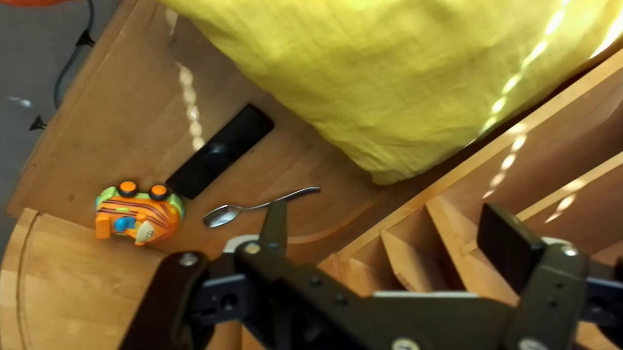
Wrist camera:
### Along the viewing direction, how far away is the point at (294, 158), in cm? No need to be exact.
Roughly 57 cm

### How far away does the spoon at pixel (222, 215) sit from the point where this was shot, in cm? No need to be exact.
Roughly 61 cm

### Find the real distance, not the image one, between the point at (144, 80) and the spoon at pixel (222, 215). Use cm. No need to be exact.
Roughly 26 cm

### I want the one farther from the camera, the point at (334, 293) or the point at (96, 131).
The point at (96, 131)

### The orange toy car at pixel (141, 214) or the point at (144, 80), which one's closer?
The point at (144, 80)

